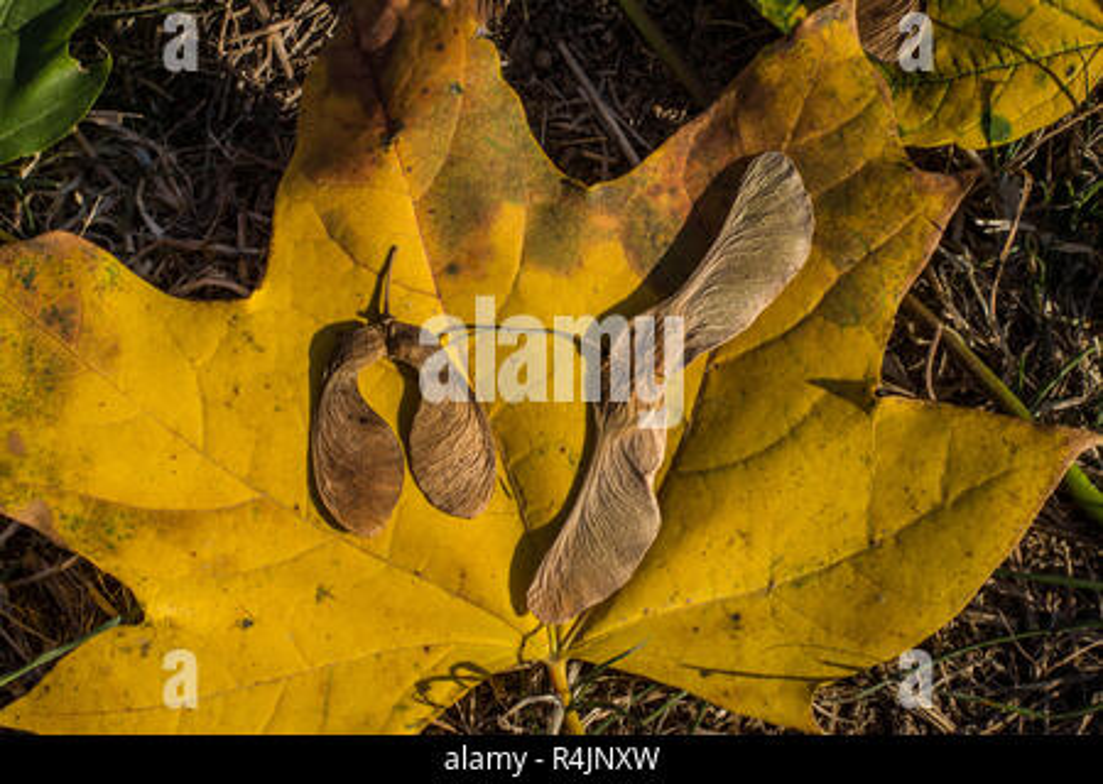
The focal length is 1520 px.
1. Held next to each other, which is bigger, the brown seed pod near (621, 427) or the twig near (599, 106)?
The brown seed pod
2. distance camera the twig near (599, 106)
Roughly 266 millimetres
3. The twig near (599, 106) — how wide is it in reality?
Roughly 2 millimetres
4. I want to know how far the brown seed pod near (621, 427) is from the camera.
Roughly 226 millimetres
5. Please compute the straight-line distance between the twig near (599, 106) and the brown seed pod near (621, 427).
Roughly 68 millimetres
